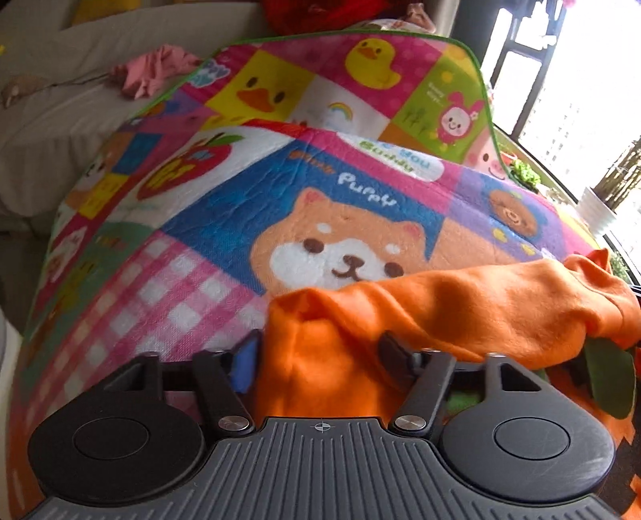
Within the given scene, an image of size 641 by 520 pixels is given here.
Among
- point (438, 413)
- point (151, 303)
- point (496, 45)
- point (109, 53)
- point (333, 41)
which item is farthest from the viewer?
point (496, 45)

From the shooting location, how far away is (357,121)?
22.03 inches

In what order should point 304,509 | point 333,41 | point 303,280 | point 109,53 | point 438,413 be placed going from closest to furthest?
1. point 304,509
2. point 438,413
3. point 303,280
4. point 333,41
5. point 109,53

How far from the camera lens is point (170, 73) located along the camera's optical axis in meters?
0.673

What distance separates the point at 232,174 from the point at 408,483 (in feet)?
0.914

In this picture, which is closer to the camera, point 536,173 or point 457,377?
point 457,377

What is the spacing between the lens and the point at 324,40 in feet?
1.724

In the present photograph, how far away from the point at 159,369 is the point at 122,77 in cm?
94.7

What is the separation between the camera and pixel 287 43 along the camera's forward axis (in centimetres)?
55.6

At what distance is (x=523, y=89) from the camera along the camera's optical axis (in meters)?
2.071

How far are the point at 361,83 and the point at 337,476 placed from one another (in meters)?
0.629

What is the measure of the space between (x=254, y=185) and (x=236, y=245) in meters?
0.078

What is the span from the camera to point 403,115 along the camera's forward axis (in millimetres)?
549

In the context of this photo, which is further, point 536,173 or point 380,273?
point 536,173

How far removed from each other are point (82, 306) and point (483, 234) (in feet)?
1.265

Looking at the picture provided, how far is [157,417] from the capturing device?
0.188 feet

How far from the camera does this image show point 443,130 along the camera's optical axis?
0.566m

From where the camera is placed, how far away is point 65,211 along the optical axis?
420 mm

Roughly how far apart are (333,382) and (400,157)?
1.026ft

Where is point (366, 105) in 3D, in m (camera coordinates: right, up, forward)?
(0.094, 0.321, 0.541)

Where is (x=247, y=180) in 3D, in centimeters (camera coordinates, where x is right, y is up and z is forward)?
(-6.7, 7.7, 26.5)

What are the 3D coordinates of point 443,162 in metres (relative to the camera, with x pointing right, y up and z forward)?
(0.171, 0.142, 0.376)

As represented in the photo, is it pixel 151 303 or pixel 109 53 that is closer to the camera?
pixel 151 303
